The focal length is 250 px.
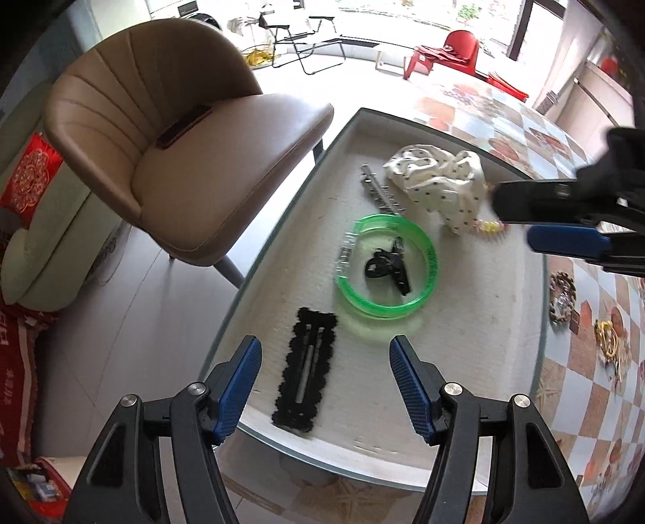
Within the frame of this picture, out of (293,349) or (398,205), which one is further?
(398,205)

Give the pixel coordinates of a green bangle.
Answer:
(431,269)

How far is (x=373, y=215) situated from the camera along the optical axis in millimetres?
183

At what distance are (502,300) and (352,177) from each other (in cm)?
17.4

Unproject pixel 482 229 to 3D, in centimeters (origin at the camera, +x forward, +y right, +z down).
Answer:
(19.0, 14.3, -4.2)

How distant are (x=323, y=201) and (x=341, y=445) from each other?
0.622 feet

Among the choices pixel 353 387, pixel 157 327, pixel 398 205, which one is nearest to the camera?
pixel 353 387

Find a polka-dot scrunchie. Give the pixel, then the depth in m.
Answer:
(437, 184), 0.156 m

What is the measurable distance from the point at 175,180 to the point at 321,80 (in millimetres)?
1490

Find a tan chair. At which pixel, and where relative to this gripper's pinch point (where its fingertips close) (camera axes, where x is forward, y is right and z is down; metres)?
(208, 161), offset (0.283, -0.229, -0.259)

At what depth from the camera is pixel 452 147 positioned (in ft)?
0.68

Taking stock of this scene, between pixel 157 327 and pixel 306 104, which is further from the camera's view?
pixel 157 327

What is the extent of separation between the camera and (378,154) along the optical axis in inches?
9.03

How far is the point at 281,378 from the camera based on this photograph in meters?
0.16

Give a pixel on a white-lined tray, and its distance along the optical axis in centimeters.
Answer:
(476, 346), 15.7 centimeters

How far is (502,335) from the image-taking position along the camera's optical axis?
0.16 metres

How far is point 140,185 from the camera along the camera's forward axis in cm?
42.4

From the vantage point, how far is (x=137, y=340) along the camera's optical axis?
72.3cm

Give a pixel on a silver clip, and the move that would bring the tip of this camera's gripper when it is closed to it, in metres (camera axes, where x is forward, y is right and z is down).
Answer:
[379, 193], offset (0.070, 0.046, -0.104)

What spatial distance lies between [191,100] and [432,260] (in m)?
0.74

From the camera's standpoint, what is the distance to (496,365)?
151 millimetres

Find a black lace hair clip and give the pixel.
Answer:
(304, 375)

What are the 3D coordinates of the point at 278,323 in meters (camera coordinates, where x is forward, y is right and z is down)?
(0.171, -0.033, 0.034)
